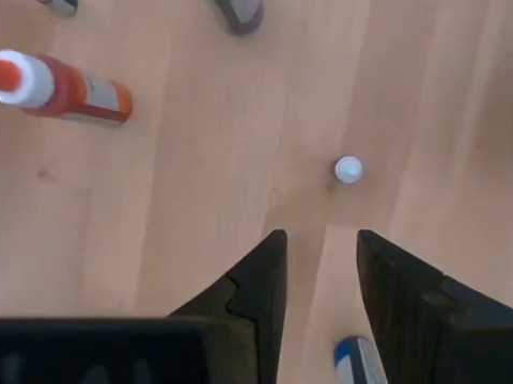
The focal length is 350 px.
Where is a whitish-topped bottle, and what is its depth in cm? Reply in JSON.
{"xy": [347, 170], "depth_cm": 22.8}
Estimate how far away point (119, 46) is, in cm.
26.1
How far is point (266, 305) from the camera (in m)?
0.080
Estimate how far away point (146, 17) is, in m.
0.258
